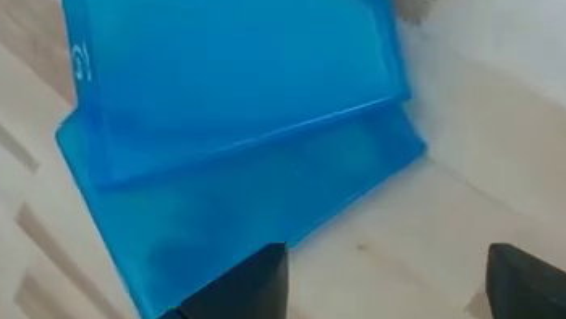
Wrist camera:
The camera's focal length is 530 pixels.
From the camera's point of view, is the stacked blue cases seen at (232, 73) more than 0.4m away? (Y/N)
N
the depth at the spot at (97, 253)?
around 0.312m
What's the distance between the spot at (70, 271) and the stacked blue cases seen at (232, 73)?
around 0.169m
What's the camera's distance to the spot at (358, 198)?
around 0.230m
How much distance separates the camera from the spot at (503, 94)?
around 0.201m
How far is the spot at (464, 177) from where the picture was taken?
around 0.207m
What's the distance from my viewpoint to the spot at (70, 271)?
around 0.323m
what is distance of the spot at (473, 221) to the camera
around 0.205m
